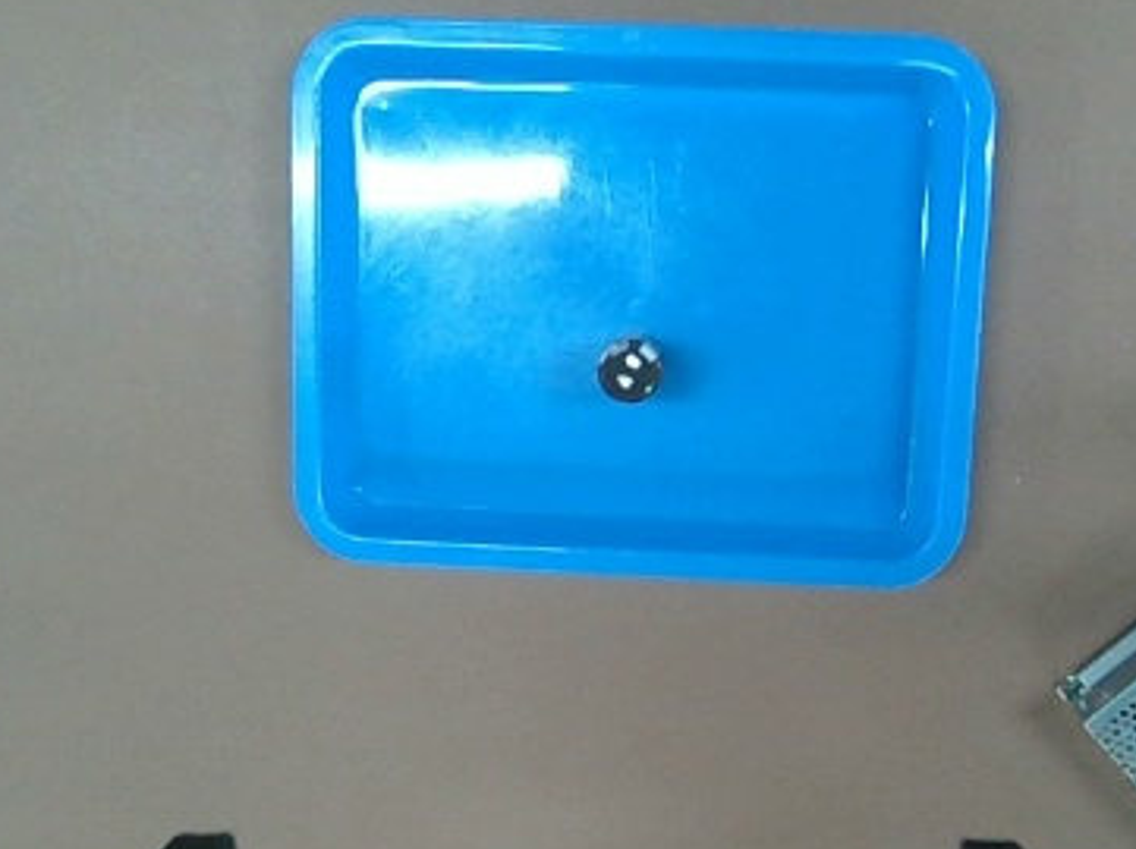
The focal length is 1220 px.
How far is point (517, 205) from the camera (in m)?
0.604
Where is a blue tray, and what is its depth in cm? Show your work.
Position in the image: (382, 498)
Endpoints: (293, 288), (982, 315)
Span in the image = √((982 − 293)² + (315 − 288)²) = 690 px
Physical span ≈ 33.2 cm
Distance from the camera = focal length × physical span ÷ span in the image = 1220 × 33.2 ÷ 690 = 58.7 cm
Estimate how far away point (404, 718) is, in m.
0.646
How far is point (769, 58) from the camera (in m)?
0.565
